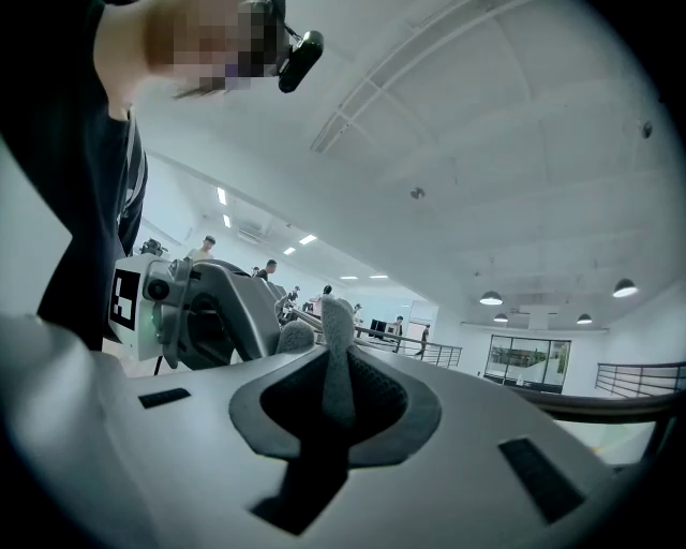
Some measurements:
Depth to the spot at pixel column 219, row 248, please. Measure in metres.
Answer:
About 5.41 metres.
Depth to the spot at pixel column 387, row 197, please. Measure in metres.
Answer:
About 3.12 metres.
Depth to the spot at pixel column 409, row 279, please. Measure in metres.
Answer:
About 3.56 metres.
